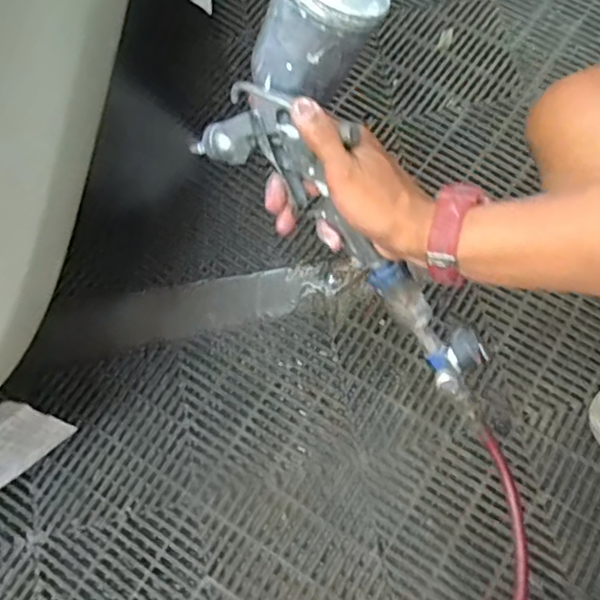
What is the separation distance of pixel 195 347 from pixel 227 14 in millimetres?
547

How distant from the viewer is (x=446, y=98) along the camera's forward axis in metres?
0.861

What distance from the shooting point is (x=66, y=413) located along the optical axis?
2.575ft

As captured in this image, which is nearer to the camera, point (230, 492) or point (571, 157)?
point (571, 157)

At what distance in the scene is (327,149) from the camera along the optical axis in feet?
1.363

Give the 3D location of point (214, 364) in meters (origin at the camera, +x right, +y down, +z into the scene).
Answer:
(-0.107, 0.082, 0.788)

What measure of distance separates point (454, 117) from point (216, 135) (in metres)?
0.489

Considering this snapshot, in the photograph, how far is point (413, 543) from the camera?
0.696 m

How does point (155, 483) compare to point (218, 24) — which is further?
point (218, 24)

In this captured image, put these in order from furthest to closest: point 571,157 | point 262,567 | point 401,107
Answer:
point 401,107 > point 262,567 > point 571,157

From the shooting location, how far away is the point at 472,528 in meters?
0.688

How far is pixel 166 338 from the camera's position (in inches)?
31.90

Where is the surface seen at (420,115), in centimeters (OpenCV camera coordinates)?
(18.4, -27.8, 85.8)

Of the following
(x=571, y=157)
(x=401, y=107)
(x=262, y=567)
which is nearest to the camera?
(x=571, y=157)

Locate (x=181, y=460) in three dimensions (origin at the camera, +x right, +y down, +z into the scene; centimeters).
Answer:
(-14.2, 19.7, 75.7)

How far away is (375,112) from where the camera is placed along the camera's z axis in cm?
86.5

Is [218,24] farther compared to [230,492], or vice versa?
[218,24]

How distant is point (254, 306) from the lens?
2.664 feet

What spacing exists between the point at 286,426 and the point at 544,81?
62.2 cm

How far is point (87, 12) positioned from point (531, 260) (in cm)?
57.7

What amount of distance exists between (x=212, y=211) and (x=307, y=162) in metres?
0.418

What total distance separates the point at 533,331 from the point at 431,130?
329 millimetres

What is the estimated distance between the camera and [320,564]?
0.710 meters
